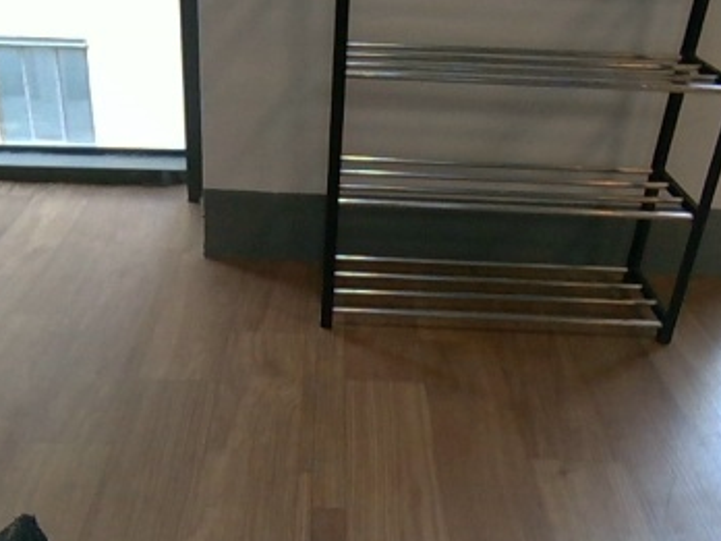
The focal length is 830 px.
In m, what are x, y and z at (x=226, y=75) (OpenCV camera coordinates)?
(-0.196, -0.281, 1.234)

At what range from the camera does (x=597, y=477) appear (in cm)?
89.6

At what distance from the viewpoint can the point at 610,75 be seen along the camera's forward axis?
1161 millimetres

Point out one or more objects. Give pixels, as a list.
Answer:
- rack (512, 71)

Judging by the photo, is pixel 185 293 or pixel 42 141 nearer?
pixel 185 293

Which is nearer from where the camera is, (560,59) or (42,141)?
(560,59)

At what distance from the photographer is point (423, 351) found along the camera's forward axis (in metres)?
1.119

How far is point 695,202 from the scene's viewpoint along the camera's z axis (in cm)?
124.5

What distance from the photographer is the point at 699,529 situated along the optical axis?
0.832 meters

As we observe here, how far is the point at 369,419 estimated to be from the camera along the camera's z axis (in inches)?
38.13

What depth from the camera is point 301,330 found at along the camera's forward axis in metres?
1.159

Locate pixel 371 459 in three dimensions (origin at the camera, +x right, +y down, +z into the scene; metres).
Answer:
(0.013, 0.209, 0.904)

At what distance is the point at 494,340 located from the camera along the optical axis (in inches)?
45.27

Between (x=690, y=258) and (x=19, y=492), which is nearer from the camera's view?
(x=19, y=492)

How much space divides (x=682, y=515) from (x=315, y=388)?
17.24 inches

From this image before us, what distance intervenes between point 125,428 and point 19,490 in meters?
0.144

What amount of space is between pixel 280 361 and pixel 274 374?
1.21 inches

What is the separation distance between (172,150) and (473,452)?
114.6 centimetres
